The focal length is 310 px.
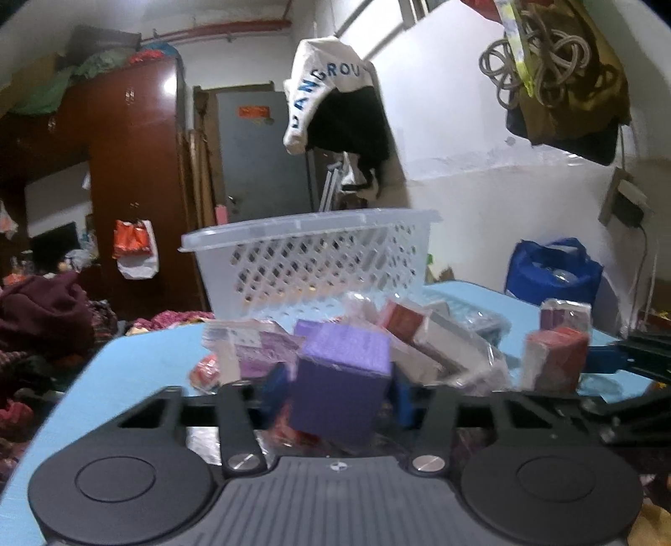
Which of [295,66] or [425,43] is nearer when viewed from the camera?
[425,43]

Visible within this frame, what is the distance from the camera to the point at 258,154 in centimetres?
242.4

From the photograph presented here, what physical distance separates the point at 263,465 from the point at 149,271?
7.804ft

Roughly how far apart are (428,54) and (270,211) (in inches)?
77.42

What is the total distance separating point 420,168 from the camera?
1139 mm

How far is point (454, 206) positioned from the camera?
100.2cm

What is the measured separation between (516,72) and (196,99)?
283.2 centimetres

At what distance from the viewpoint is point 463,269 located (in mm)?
1034

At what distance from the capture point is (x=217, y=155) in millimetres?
2354

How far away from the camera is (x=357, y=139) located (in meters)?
1.232

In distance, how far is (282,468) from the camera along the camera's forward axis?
6.0cm

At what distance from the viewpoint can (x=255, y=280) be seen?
29.1 cm

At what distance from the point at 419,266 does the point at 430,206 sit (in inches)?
35.36

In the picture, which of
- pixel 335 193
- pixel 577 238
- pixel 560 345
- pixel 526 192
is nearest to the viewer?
pixel 560 345

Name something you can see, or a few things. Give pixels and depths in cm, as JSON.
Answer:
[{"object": "purple box", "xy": [340, 370], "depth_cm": 11.9}, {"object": "white lattice basket", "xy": [310, 261], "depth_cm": 30.0}, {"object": "blue table", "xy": [139, 370], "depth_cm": 28.3}]

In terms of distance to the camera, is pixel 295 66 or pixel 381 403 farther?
pixel 295 66

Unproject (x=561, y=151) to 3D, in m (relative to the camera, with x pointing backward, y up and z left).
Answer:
(-0.549, 0.356, -0.548)

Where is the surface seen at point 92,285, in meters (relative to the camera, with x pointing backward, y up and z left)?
(-1.925, 0.100, 1.937)
